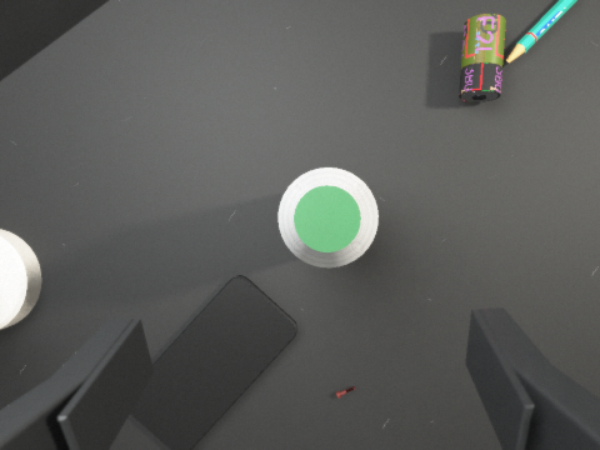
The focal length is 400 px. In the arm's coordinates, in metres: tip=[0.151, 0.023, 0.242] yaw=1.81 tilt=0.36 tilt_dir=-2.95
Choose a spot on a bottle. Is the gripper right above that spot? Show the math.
Bottle: at (328, 218)
Going straight down, the gripper lands at: (323, 255)
Gap right in the picture ≈ 0.006 m
Gap up in the picture ≈ 0.034 m
Picture right, in the arm's axes = (cos(yaw), sin(yaw)) = (cos(1.81), sin(1.81)) = (-0.237, 0.972)
Picture up, in the arm's axes = (-sin(yaw), cos(yaw)) = (-0.972, -0.237)
Move = gap right · picture right + gap up · picture up = 0.006 · (-0.237, 0.972) + 0.034 · (-0.972, -0.237) = (-0.034, -0.002) m
New position = tip + move = (0.151, 0.023) + (-0.034, -0.002) = (0.117, 0.021) m
Distance to move = √((-0.034)² + (-0.002)²) = 0.034 m
Lined up (within 0.02 m)? 0.034 ≥ 0.02, so no
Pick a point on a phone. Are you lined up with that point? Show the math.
Phone: at (213, 364)
Going straight down, the gripper lands at: (323, 255)
Gap right in the picture ≈ -0.098 m
Gap up in the picture ≈ -0.091 m
Picture right, in the arm's axes = (cos(yaw), sin(yaw)) = (cos(1.81), sin(1.81)) = (-0.237, 0.972)
Picture up, in the arm's axes = (-sin(yaw), cos(yaw)) = (-0.972, -0.237)
Move = gap right · picture right + gap up · picture up = -0.098 · (-0.237, 0.972) + (-0.091) · (-0.972, -0.237) = (0.112, -0.074) m
New position = tip + move = (0.151, 0.023) + (0.112, -0.074) = (0.263, -0.051) m
Distance to move = √(0.112² + (-0.074)²) = 0.134 m
Lined up (within 0.02 m)? 0.134 ≥ 0.02, so no
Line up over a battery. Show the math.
Battery: at (483, 58)
Going straight down, the gripper lands at: (323, 255)
Gap right in the picture ≈ 0.132 m
Gap up in the picture ≈ 0.157 m
Picture right, in the arm's axes = (cos(yaw), sin(yaw)) = (cos(1.81), sin(1.81)) = (-0.237, 0.972)
Picture up, in the arm's axes = (-sin(yaw), cos(yaw)) = (-0.972, -0.237)
Move = gap right · picture right + gap up · picture up = 0.132 · (-0.237, 0.972) + 0.157 · (-0.972, -0.237) = (-0.184, 0.091) m
New position = tip + move = (0.151, 0.023) + (-0.184, 0.091) = (-0.033, 0.114) m
Distance to move = √((-0.184)² + 0.091²) = 0.205 m
Lined up before moving (within 0.02 m)? 0.205 ≥ 0.02, so no
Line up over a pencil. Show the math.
Pencil: at (540, 29)
Going straight down, the gripper lands at: (323, 255)
Gap right in the picture ≈ 0.190 m
Gap up in the picture ≈ 0.188 m
Picture right, in the arm's axes = (cos(yaw), sin(yaw)) = (cos(1.81), sin(1.81)) = (-0.237, 0.972)
Picture up, in the arm's axes = (-sin(yaw), cos(yaw)) = (-0.972, -0.237)
Move = gap right · picture right + gap up · picture up = 0.190 · (-0.237, 0.972) + 0.188 · (-0.972, -0.237) = (-0.228, 0.140) m
New position = tip + move = (0.151, 0.023) + (-0.228, 0.140) = (-0.077, 0.163) m
Distance to move = √((-0.228)² + 0.140²) = 0.268 m
Lined up before moving (within 0.02 m)? 0.268 ≥ 0.02, so no
